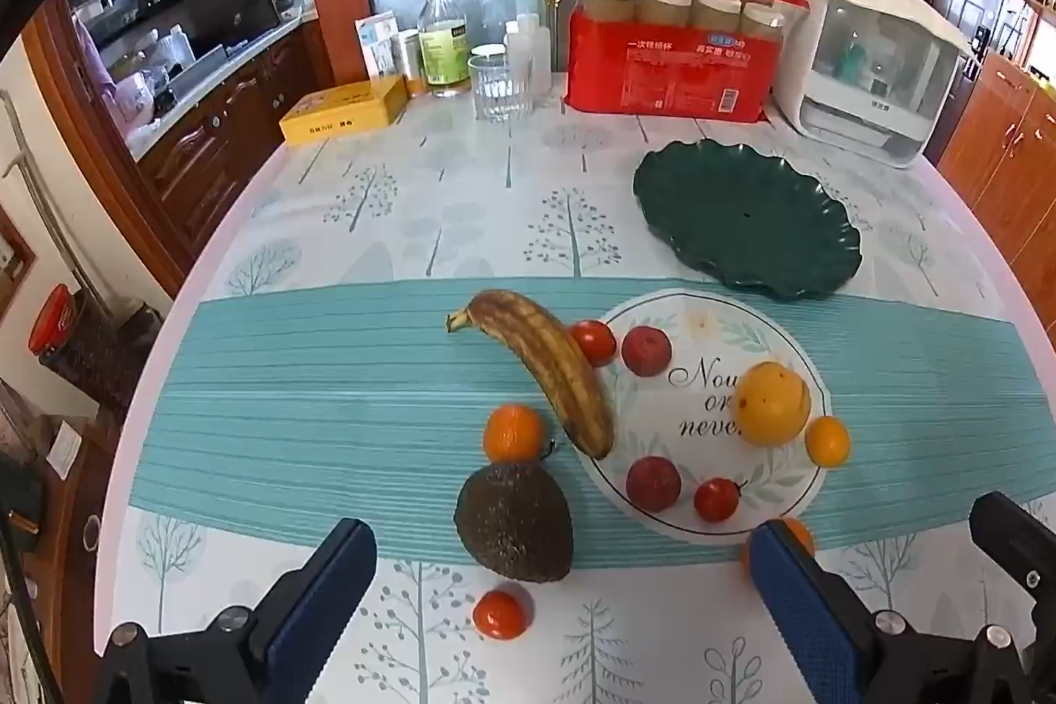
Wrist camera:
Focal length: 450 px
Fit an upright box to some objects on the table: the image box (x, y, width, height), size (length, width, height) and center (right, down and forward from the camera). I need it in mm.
1. avocado: [454, 461, 120, 122]; [58, 58, 59]; [-7, 96, 230] mm

